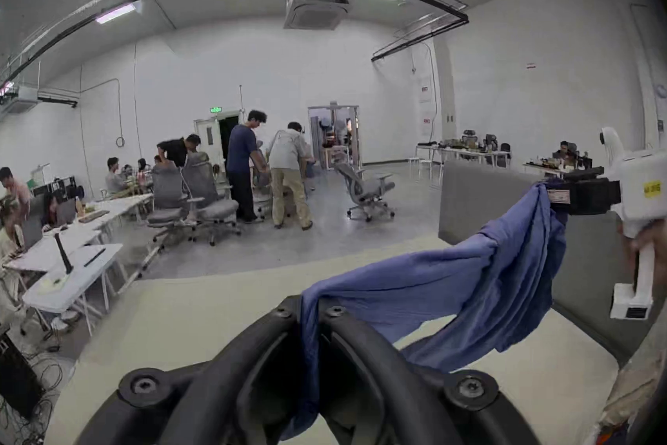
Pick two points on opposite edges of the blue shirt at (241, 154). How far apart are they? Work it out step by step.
True size ≈ 63.5 cm
Endpoints: (240, 172), (244, 125)
Size in pixels = sqrt((244 - 240)^2 + (172 - 125)^2) = 47 px
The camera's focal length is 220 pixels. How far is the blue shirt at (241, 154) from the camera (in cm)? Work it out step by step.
Distance = focal length * true size / size in pixels = 220 * 63.5 / 47 = 297.2 cm
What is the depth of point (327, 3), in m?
2.582
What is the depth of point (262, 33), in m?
5.628
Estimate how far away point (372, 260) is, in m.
1.158
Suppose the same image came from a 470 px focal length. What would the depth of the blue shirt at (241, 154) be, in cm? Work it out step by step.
Distance = focal length * true size / size in pixels = 470 * 63.5 / 47 = 635.0 cm
